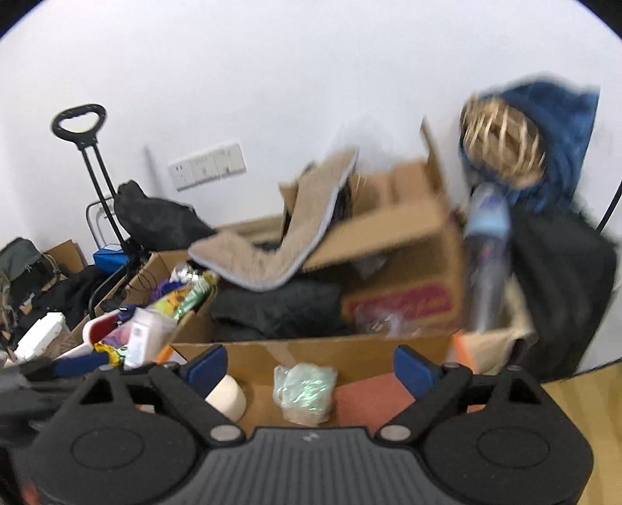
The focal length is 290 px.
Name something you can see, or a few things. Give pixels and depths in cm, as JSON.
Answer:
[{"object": "wicker ball", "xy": [501, 143], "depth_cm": 44.4}, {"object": "bottle", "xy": [485, 248], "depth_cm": 34.2}]

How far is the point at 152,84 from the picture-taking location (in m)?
0.62

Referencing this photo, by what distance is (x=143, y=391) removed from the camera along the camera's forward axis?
2.86 inches

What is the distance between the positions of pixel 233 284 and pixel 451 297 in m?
0.31

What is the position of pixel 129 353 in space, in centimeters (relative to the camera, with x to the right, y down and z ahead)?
(-22.6, 9.1, 29.9)

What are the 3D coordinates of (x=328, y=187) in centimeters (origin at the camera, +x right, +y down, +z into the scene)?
(2.7, -15.0, 45.0)

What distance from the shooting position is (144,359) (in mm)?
297

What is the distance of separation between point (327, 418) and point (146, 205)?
663mm

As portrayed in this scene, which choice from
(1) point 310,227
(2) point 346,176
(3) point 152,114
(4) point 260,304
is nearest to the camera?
(4) point 260,304

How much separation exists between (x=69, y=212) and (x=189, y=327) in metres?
1.13

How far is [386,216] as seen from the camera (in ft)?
1.20

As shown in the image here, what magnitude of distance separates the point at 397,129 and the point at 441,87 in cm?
16.7

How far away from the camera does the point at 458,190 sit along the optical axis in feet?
2.20

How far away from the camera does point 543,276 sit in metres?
0.25

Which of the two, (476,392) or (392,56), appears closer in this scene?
(476,392)

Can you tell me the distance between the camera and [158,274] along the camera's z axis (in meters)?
0.55

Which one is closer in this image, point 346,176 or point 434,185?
point 346,176

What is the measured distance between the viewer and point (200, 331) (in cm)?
38.4
